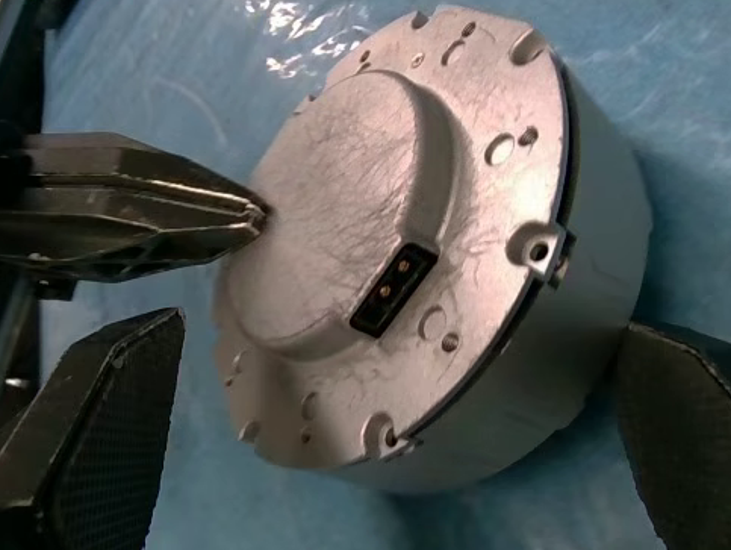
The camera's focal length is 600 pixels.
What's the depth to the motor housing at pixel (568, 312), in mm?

85mm

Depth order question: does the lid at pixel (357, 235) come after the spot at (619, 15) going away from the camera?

No

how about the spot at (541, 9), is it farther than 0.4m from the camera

No

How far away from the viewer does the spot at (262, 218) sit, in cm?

12.2cm

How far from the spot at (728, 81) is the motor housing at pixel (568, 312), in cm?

6.8cm

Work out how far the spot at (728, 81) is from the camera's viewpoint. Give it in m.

0.118m

